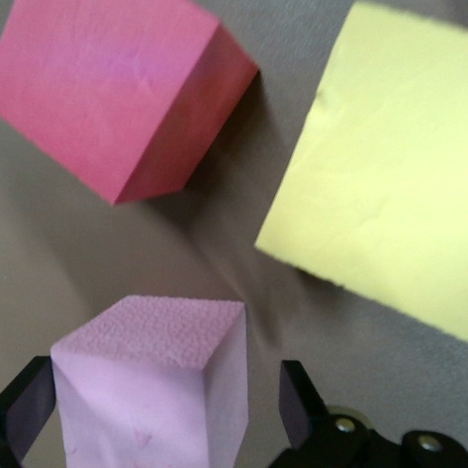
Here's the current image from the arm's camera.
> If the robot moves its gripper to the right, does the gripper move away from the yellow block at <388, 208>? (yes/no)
no
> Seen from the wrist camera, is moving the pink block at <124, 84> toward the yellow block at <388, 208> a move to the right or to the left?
right
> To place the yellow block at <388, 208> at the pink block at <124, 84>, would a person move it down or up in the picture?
up
